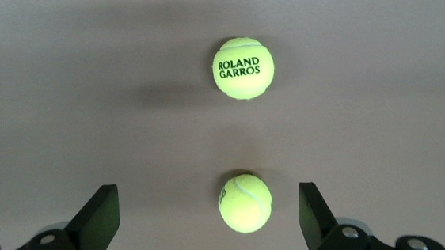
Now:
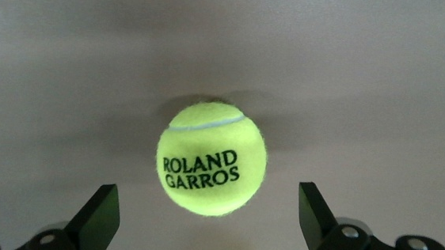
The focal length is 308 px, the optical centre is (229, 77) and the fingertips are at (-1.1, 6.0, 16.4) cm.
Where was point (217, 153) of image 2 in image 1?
[249, 58]
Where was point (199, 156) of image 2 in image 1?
[239, 59]
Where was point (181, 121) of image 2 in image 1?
[228, 44]
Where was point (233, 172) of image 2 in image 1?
[257, 68]
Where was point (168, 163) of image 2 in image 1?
[221, 64]
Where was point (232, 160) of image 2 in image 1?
[256, 62]
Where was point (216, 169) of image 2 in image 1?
[248, 66]
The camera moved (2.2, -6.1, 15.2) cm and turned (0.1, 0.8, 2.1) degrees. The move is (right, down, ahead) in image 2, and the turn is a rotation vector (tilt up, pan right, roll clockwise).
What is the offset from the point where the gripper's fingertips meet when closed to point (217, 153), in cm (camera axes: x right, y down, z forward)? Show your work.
Match in image 1: (249, 58)
Lens distortion: small
Corrected for the turn = (249, 58) rotated by (-0.1, -0.8, -2.1) degrees = (244, 58)
Shift in y = 58 - 153 = -95 px
Pixels from centre = 58 - 77 = -19 px
Depth = (focal length · move down - pixels from centre · move ahead) / shift = (308 · (-6.1) - (-19) · 15.2) / (-95) = (-1878.8 - (-288.8)) / (-95) = -1590 / (-95) = 16.7 cm
Right of the camera = (x - centre x) · depth / focal length = (217 - 229) · 16.7 / 308 = -0.7 cm
Down from the camera = (y - centre y) · depth / focal length = (153 - 77) · 16.7 / 308 = 4.1 cm
Offset = (right, down, depth) - fingertips = (-0.7, 4.1, 16.7) - (-1.1, 6.0, 16.4) = (0.4, -1.9, 0.3) cm
Would the fingertips close on that exact spot? maybe
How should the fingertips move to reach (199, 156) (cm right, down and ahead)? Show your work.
Match in image 1: (239, 59)
Lens distortion: small
Corrected for the turn = (239, 59) rotated by (-0.1, -0.8, -2.1) degrees = (234, 59)
Shift in y = 59 - 156 = -97 px
Pixels from centre = 59 - 77 = -18 px
Depth = (focal length · move down - pixels from centre · move ahead) / shift = (308 · (-6.1) - (-18) · 15.2) / (-97) = (-1878.8 - (-273.6)) / (-97) = -1605.2 / (-97) = 16.5 cm
Right of the camera = (x - centre x) · depth / focal length = (199 - 229) · 16.5 / 308 = -1.6 cm
Down from the camera = (y - centre y) · depth / focal length = (156 - 77) · 16.5 / 308 = 4.2 cm
Offset = (right, down, depth) - fingertips = (-1.6, 4.2, 16.5) - (-1.1, 6.0, 16.4) = (-0.5, -1.8, 0.1) cm
Would the fingertips close on that exact spot? maybe
